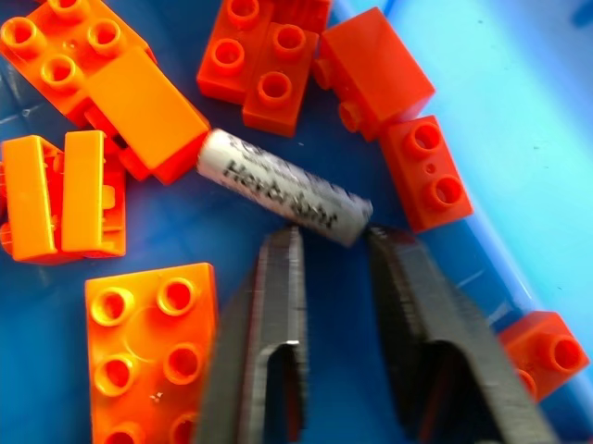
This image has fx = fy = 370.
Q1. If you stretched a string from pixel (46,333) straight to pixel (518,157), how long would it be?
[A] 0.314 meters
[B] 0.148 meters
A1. [B]

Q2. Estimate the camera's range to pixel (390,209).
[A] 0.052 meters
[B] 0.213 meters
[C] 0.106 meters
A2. [C]

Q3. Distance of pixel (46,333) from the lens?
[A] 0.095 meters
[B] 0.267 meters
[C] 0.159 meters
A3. [A]

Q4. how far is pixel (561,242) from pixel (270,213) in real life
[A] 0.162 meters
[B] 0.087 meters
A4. [B]

